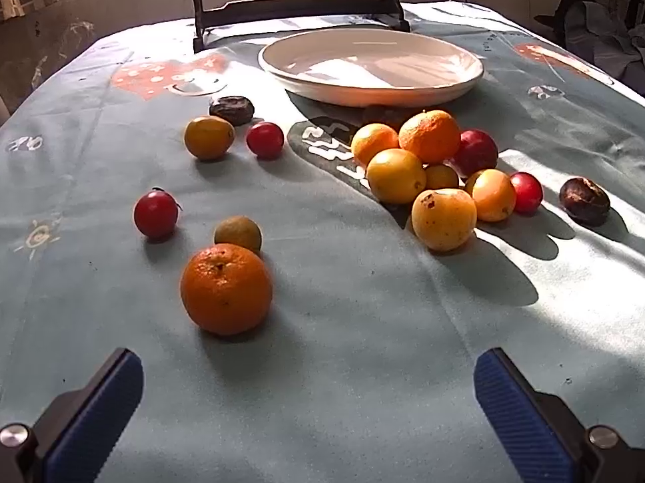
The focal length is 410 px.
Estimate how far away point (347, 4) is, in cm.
64.2
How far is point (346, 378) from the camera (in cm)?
18.0
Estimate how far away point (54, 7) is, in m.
1.00
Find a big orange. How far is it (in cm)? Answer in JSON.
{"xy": [226, 287], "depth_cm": 18.3}
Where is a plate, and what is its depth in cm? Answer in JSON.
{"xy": [326, 65], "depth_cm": 47.7}
